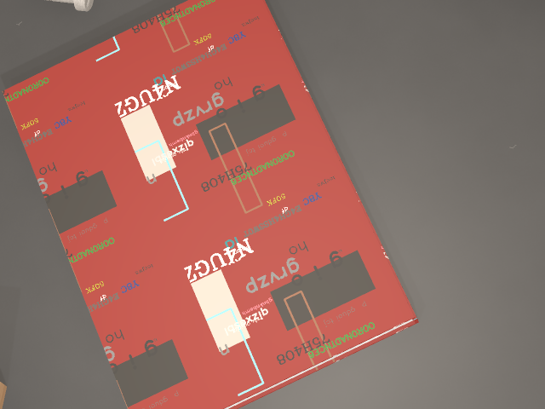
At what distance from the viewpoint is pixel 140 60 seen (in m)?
1.048

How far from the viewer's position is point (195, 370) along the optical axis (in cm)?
97.5

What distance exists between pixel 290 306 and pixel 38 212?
0.161m

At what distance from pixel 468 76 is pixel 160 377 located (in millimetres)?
232

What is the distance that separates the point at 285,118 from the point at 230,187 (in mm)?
49

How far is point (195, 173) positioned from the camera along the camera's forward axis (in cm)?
101.6

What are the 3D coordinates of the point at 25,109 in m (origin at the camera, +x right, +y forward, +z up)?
(-0.139, 1.053, 0.054)

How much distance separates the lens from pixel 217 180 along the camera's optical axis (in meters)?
1.011

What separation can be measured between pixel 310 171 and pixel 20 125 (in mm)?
171

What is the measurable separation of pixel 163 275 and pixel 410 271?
0.433ft

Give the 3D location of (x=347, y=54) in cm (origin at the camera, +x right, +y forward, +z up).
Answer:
(4.1, 103.3, 8.3)

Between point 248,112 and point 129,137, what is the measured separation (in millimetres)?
68

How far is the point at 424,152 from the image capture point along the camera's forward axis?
100.1cm

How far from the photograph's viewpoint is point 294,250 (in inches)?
38.85

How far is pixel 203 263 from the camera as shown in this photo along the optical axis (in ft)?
3.266

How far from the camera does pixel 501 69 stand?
1009 mm

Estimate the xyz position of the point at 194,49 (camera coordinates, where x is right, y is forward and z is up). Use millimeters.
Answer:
(-43, 1043, 86)

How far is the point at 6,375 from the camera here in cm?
100.9
